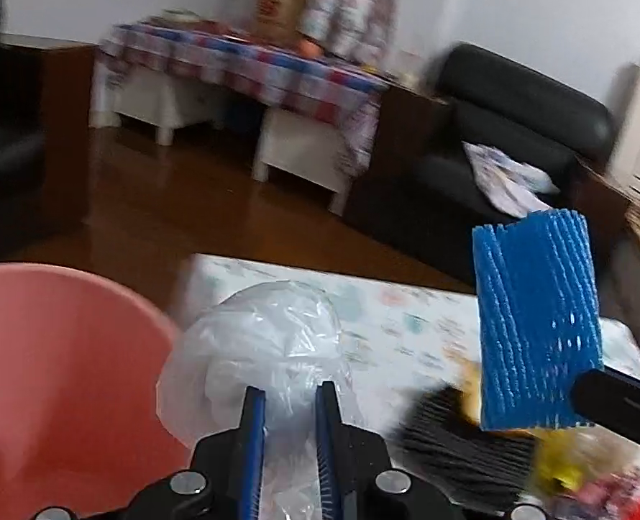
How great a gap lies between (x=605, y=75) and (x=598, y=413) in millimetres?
2083

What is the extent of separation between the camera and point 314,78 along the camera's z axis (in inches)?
58.35

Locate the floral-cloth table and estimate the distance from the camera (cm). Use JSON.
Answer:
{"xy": [402, 313], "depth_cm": 38.4}

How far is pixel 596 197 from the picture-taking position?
1.184m

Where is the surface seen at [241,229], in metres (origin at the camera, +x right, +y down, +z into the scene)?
(-0.257, -0.100, 1.439)

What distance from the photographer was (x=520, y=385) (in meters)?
0.165

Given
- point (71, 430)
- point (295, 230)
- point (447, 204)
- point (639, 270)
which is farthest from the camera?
point (295, 230)

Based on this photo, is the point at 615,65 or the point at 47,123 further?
the point at 615,65

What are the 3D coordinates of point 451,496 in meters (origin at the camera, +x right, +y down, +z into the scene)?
(0.085, 0.146, 0.241)

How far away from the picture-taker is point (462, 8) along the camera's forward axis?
5.711 feet

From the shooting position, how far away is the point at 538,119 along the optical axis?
161.7 cm

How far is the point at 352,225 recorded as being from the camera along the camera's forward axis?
5.359 feet

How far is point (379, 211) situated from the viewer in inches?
60.90

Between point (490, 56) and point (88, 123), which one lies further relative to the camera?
point (490, 56)

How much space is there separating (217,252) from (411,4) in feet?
4.665

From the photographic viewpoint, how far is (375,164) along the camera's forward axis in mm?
1479

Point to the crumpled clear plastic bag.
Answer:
[262,356]

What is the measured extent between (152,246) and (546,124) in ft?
5.155

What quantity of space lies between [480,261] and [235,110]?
220.2 cm
